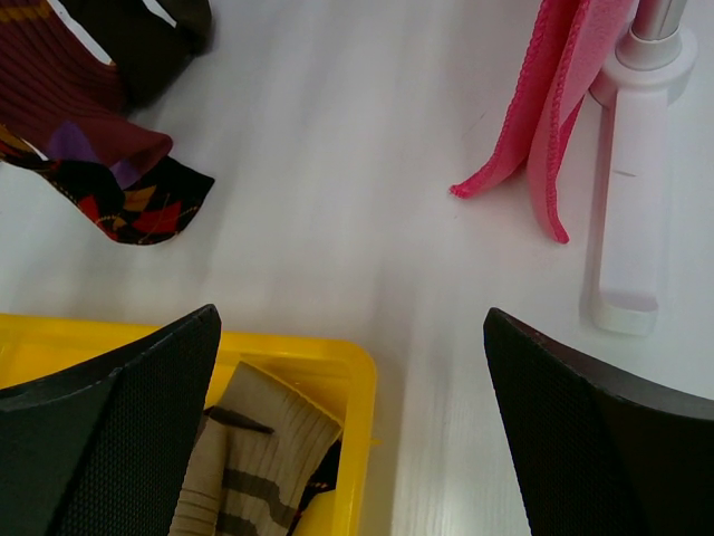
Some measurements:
1. Quick one: how much further out is the surface at (113,118) than the surface at (588,247)?
Options: 0.099 meters | 0.193 meters
0.099 meters
2. Estimate the camera's range to the surface at (251,334).
Options: 0.161 meters | 0.250 meters
0.250 meters
3. Guess how far the surface at (85,456) is from the lens.
Options: 0.077 meters | 0.054 meters
0.077 meters
4. Depth-wise, the surface at (113,404) or the surface at (423,125): which comes first?
Options: the surface at (423,125) | the surface at (113,404)
the surface at (113,404)
5. distance from camera to the surface at (271,287)?
Options: 0.171 meters | 0.327 meters
0.327 meters
6. How far apart, point to point, are the surface at (251,334) and the surface at (271,287)?
Options: 0.026 meters | 0.081 meters | 0.014 meters | 0.045 meters
0.081 meters
